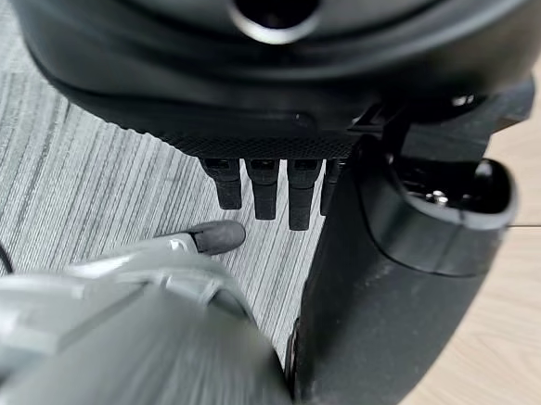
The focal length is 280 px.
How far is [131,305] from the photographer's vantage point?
0.291 feet

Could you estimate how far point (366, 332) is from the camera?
0.201ft

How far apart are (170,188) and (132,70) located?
0.495m

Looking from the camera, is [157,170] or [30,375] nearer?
[30,375]

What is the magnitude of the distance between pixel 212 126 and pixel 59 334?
7.1 centimetres

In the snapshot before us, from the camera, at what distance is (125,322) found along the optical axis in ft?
0.267

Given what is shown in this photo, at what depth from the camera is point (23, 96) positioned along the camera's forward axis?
0.504 m

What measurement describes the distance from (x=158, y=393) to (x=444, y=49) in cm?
9.2

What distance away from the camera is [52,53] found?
0.056m

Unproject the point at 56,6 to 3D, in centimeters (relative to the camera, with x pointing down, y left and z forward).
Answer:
(-3.0, 3.3, 4.6)

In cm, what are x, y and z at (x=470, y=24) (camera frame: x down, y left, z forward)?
(-2.5, -2.8, 3.8)

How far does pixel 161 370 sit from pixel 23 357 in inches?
1.30

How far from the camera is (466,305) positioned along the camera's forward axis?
0.054 metres

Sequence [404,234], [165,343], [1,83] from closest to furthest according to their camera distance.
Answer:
[404,234] → [165,343] → [1,83]

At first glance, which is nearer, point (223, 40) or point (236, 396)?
point (223, 40)

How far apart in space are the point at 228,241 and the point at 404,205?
474 mm

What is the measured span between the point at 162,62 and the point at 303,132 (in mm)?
31

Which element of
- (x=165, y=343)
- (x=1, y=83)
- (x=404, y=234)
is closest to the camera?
(x=404, y=234)

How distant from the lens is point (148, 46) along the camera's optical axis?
0.158 ft

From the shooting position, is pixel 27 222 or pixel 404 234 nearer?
pixel 404 234

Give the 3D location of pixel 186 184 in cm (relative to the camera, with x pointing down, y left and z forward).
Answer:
(-3.2, 15.3, 52.6)

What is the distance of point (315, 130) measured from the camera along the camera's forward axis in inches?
2.46

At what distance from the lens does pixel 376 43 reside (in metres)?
0.043
